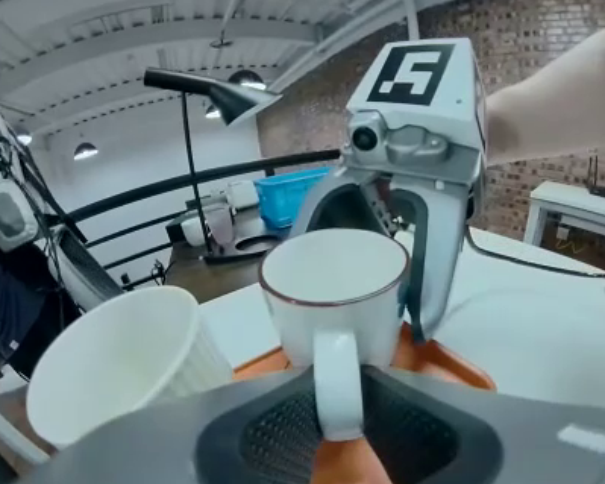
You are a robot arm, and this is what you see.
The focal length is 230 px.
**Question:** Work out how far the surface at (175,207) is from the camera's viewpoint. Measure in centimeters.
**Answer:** 490.6

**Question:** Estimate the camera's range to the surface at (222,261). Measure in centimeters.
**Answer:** 57.1

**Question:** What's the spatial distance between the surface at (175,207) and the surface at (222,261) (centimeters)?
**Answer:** 514.7

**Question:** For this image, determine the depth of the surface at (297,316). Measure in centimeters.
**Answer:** 10.8

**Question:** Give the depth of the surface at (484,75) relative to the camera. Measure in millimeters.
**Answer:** 1289

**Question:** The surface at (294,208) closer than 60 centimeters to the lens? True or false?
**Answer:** False.

